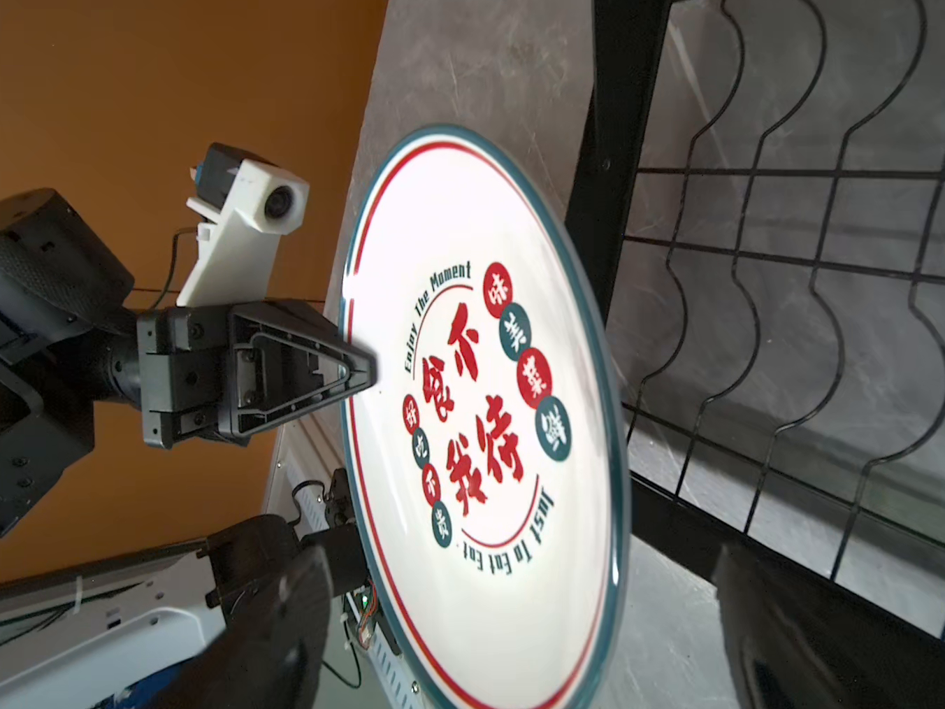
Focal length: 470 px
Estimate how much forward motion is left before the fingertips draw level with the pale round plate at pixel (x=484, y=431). 77 millimeters.
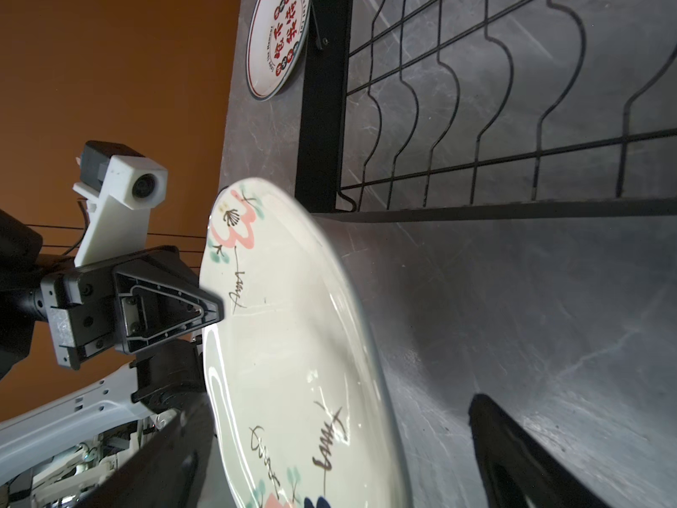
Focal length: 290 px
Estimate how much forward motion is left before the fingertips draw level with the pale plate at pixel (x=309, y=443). 23 millimeters.
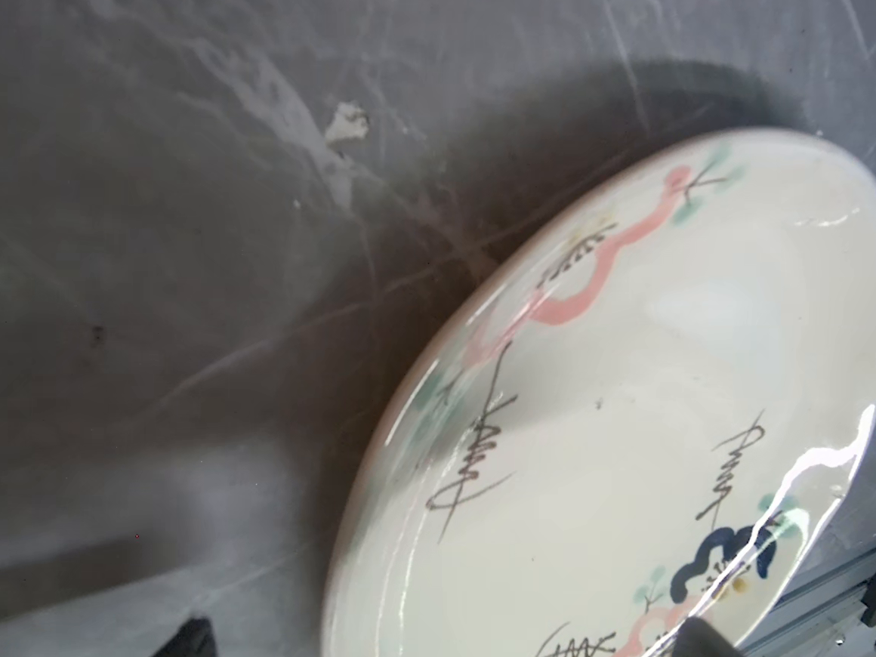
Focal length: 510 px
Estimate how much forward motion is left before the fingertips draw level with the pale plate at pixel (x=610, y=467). 59 millimeters.
